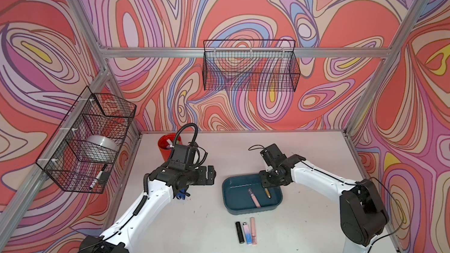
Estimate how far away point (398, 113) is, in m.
0.892
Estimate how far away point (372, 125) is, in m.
1.066
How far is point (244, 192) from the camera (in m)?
0.980
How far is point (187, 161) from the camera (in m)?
0.648
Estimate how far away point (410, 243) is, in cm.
84.4
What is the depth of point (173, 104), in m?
1.132
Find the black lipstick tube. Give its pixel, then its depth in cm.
(240, 235), 85.8 cm
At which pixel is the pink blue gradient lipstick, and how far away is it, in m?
(248, 235), 0.857 m
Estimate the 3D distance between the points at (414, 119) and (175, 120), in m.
1.059
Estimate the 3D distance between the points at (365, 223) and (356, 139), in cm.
85.3
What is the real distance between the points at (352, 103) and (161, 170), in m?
1.019
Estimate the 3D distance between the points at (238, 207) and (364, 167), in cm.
70.2
